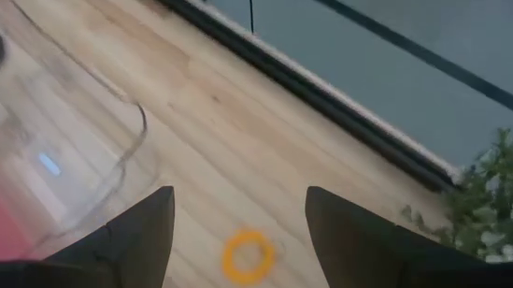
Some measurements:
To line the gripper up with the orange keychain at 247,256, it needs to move 0.9 in to the right.
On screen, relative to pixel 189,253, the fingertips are higher.
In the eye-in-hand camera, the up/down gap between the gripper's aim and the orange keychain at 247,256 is 6.1 in down.
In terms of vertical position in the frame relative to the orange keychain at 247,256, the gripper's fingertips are further up.
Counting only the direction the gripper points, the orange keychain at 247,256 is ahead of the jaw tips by 6.0 in.
